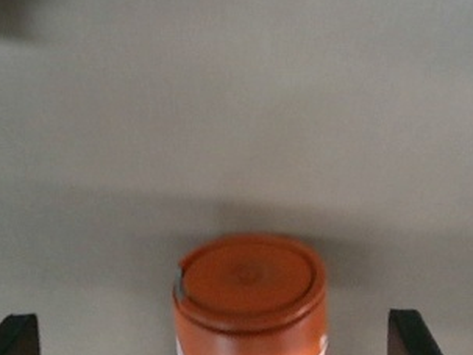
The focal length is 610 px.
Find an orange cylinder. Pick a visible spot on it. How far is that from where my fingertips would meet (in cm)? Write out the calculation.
Where the fingertips would meet: at (216, 326), depth ≈ 16.4 cm
Orange cylinder: at (252, 290), depth ≈ 16.5 cm
Ahead = object depth − fingertip depth = 16.5 − 16.4 = 0.1 cm
Right of the fingertips ≈ 1.0 cm
Down from the fingertips ≈ -1.0 cm
Straight-line distance = √(ahead² + right² + down²) = √(0.1² + 1.0² + (-1.0)²) = 1.4 cm
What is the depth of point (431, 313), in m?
0.20
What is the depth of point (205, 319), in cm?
15.8
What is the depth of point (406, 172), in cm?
18.5
